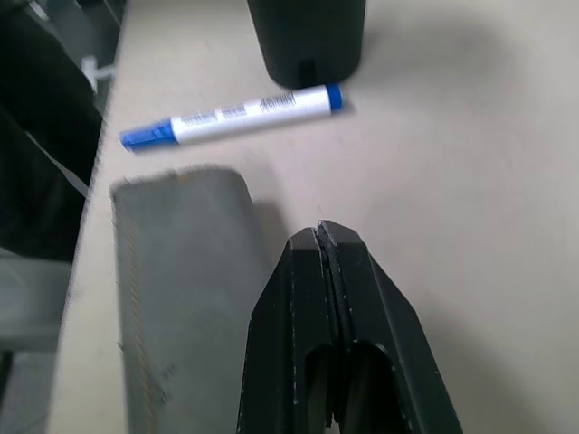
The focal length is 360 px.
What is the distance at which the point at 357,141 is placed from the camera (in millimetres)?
183

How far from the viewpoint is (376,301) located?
0.065 metres

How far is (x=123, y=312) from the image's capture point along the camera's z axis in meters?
0.121

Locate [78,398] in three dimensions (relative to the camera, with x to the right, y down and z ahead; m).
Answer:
(-0.080, 0.071, 0.139)

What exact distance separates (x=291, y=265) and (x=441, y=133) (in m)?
0.137

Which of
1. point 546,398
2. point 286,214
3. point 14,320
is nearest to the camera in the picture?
point 546,398

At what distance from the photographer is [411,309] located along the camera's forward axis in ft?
0.220

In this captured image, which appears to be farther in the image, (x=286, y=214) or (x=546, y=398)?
(x=286, y=214)

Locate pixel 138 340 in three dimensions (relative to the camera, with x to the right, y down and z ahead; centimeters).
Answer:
(-4.6, 4.0, 11.5)

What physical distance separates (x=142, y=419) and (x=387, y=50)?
223mm

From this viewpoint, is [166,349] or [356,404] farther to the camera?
[166,349]

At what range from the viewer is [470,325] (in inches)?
4.95

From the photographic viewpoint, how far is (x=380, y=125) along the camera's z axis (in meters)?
0.186

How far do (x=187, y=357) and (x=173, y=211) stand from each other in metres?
0.057

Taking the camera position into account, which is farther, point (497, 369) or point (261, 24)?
point (261, 24)

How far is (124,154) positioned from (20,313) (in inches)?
9.59

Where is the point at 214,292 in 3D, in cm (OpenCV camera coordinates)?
(-2.4, 2.7, 12.5)

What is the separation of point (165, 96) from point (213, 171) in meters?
0.110

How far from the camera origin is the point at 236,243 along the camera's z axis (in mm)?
138

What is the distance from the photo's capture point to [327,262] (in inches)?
3.03

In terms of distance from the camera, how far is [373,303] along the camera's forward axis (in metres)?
0.065

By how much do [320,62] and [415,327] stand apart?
16.8 cm

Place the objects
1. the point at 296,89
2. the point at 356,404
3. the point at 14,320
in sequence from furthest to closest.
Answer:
the point at 14,320 > the point at 296,89 > the point at 356,404
